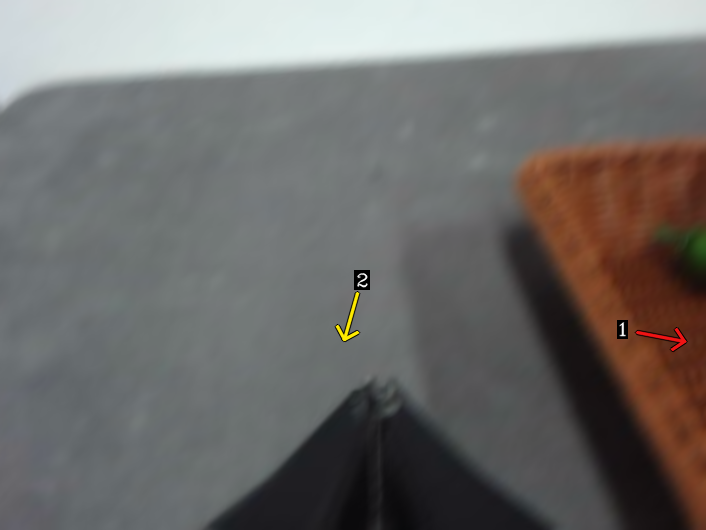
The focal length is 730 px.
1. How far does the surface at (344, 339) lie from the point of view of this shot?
The surface at (344, 339) sits 0.356 metres from the camera.
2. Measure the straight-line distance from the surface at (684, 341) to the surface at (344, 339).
The direct distance between the surface at (684, 341) and the surface at (344, 339) works out to 0.155 metres.
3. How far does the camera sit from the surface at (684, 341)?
The surface at (684, 341) sits 0.320 metres from the camera.
